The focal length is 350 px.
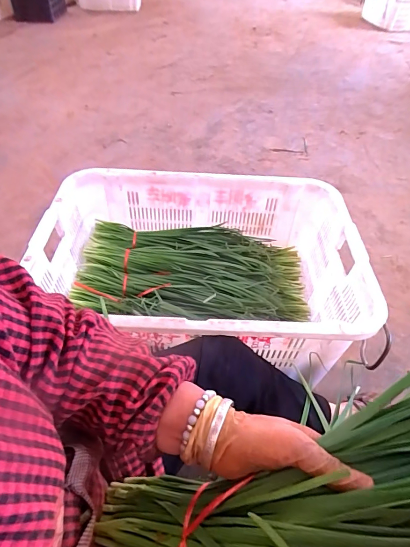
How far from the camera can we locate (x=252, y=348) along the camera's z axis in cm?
66.4

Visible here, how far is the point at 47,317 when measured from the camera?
30.9cm

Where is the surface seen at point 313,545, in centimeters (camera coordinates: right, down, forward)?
(7.5, 18.8, 24.1)

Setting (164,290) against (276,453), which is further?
(164,290)

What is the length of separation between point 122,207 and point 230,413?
77.2 centimetres

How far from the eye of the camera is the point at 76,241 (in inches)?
35.96

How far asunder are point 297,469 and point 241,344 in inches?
13.67

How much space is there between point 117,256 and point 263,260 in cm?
38.5

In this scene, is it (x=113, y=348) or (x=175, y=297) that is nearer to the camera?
(x=113, y=348)

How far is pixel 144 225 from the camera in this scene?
40.19 inches

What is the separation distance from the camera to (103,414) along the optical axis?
31.7cm

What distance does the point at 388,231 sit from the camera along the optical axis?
1374 mm

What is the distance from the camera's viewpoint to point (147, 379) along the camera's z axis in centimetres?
32.0

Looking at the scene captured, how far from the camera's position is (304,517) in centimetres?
25.4

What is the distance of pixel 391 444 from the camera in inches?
10.83

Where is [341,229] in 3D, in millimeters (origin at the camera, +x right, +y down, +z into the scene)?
(319, -104, 816)

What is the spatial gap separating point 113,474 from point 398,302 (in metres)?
1.041

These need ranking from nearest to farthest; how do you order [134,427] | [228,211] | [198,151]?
[134,427]
[228,211]
[198,151]

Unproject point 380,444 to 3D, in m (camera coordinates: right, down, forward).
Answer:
(0.139, 0.136, 0.277)

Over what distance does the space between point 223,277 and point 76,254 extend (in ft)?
1.266

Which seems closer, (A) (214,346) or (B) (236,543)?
(B) (236,543)

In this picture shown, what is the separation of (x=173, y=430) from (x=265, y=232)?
770 millimetres

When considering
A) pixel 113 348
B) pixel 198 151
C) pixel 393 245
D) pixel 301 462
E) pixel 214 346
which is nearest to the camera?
pixel 301 462
